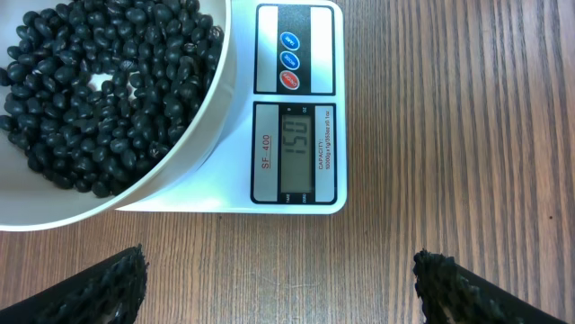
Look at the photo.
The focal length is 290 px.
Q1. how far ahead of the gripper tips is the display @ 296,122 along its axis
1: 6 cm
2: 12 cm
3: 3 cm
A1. 2

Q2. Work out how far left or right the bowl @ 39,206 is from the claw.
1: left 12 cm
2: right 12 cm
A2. 1

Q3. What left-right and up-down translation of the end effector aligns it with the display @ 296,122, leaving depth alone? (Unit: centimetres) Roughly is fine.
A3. right 1 cm / up 1 cm

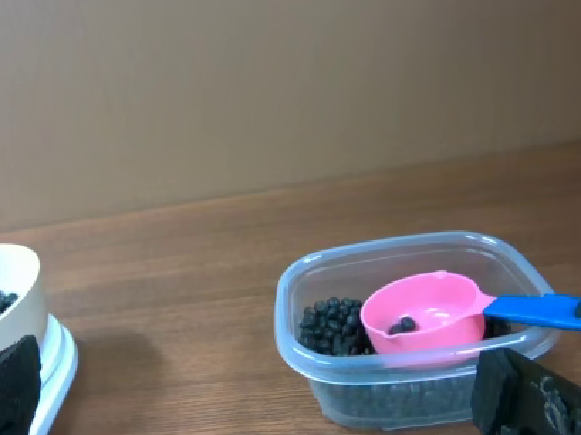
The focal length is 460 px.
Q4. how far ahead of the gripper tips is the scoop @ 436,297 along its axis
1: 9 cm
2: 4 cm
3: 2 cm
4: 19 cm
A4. 4

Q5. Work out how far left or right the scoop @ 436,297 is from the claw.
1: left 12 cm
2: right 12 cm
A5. 2

